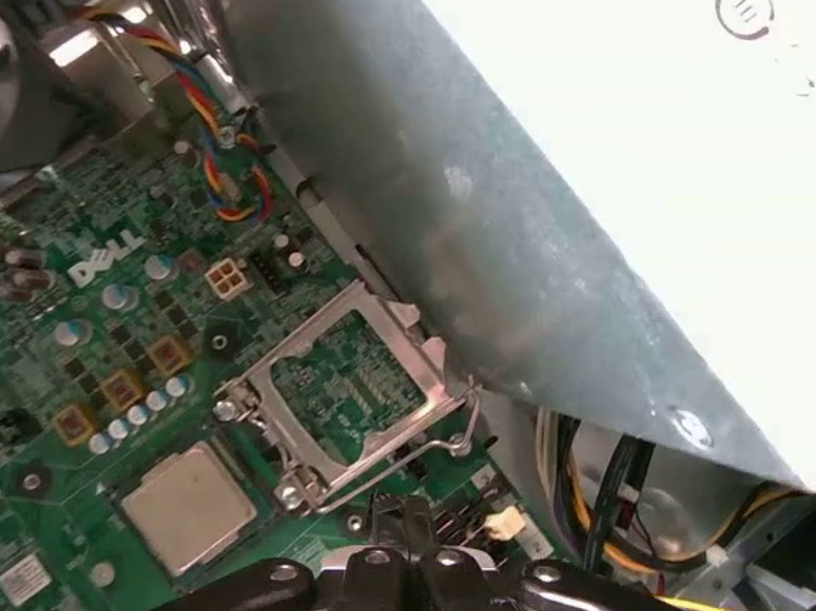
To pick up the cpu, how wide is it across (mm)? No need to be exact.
approx. 34 mm

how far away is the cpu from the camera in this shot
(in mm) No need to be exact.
approx. 180 mm

